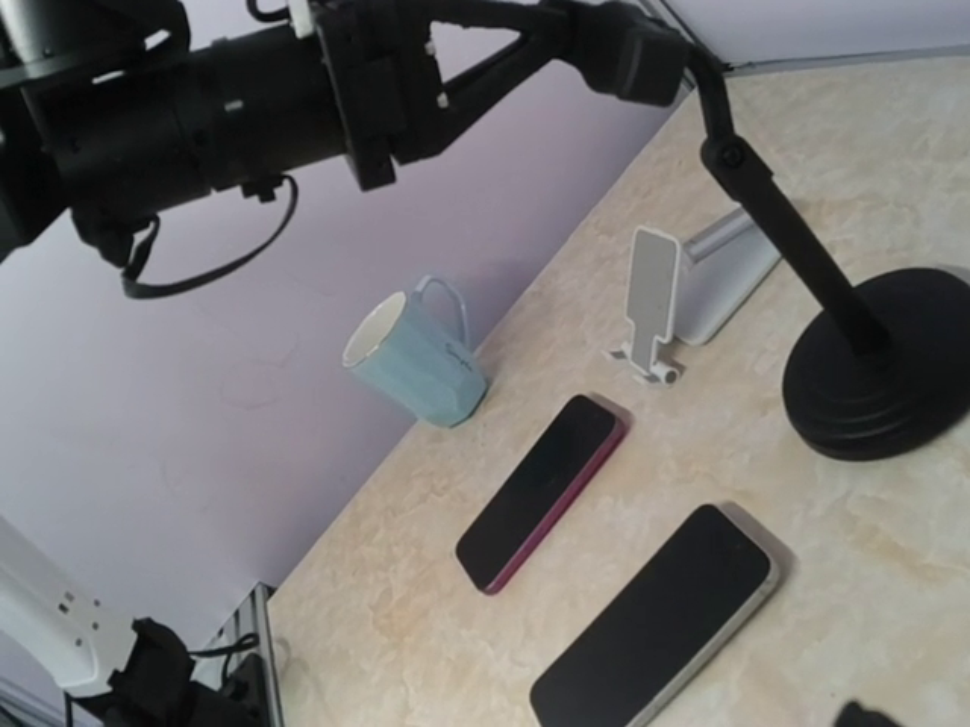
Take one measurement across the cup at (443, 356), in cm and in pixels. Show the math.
Physical span ≈ 12.0 cm
Edge pixels: (373, 311), (487, 384)
Span in the image = √((487 - 373)² + (384 - 311)²) = 135 px
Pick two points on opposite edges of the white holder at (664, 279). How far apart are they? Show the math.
Physical span ≈ 8.1 cm
Edge pixels: (633, 246), (723, 323)
Span in the image = √((723 - 633)² + (323 - 246)²) = 118 px
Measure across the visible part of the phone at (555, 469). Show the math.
Physical span ≈ 14.5 cm
Edge pixels: (471, 577), (605, 407)
Span in the image = √((605 - 471)² + (577 - 407)²) = 216 px
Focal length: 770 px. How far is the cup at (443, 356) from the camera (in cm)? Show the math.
Depth = focal length × physical span / span in the image = 770 × 12.0 / 135 = 68.4 cm
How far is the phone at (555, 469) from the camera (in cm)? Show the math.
Depth = focal length × physical span / span in the image = 770 × 14.5 / 216 = 51.7 cm
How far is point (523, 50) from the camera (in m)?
0.298
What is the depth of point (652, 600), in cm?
37.7
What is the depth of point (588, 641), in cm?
39.3
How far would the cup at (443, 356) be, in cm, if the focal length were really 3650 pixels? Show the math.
Depth = focal length × physical span / span in the image = 3650 × 12.0 / 135 = 324.4 cm
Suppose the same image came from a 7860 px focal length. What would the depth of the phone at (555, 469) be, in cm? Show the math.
Depth = focal length × physical span / span in the image = 7860 × 14.5 / 216 = 527.6 cm
